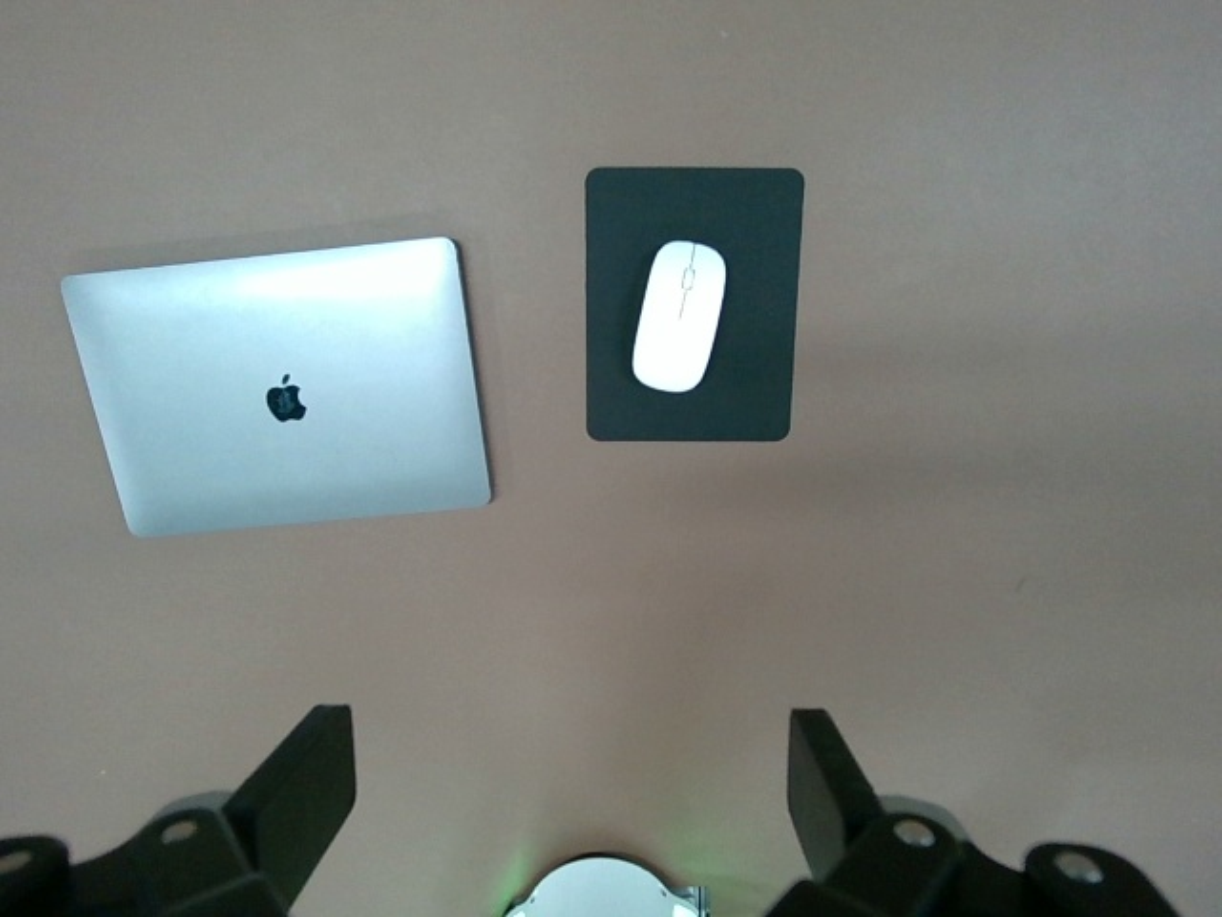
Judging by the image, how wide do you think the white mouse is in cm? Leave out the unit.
5.8
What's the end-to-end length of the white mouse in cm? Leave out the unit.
11.1
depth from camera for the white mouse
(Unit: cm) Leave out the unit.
55.3
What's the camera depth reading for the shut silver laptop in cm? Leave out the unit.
58.4
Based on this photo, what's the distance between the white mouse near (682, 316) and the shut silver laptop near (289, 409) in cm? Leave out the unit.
31.7
